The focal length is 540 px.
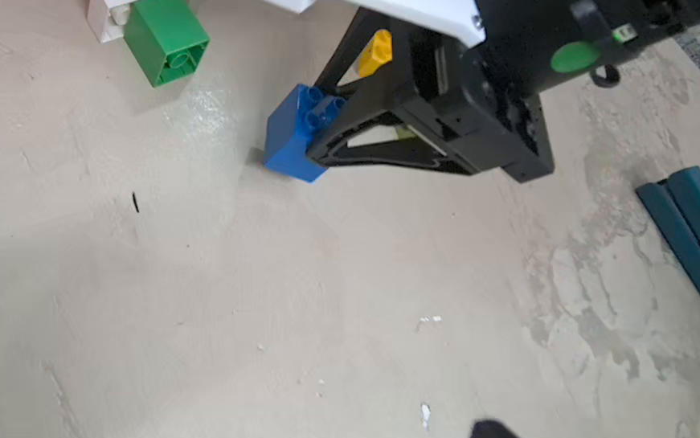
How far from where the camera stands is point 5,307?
0.730 feet

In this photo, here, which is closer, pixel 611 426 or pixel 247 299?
pixel 247 299

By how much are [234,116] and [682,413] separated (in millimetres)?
335

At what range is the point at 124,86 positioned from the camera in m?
0.29

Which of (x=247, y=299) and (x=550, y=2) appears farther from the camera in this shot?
(x=247, y=299)

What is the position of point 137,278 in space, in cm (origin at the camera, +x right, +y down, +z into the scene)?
(-10.7, 2.8, 25.9)

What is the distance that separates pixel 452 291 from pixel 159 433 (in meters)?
0.19

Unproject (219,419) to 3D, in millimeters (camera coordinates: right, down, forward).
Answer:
(-64, 87, 259)

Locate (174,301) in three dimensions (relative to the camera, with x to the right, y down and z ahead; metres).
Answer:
(-0.089, 0.039, 0.265)

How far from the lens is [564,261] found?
0.42 meters

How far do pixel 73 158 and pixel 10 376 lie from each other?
0.10m

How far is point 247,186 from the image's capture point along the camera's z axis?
31.1cm

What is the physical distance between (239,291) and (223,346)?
2.8cm

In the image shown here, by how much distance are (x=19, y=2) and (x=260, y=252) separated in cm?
20.0

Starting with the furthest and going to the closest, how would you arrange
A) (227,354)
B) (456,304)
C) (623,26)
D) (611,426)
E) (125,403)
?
(611,426) → (456,304) → (227,354) → (125,403) → (623,26)

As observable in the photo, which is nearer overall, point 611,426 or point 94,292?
point 94,292

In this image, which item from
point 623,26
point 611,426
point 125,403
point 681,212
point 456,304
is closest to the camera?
point 623,26

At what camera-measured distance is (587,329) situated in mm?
410

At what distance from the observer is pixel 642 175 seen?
518 millimetres

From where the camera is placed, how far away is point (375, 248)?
1.128 ft

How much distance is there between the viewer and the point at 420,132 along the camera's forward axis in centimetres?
24.0

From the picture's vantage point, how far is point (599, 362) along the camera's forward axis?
1.321ft

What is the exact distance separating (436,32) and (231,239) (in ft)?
0.48
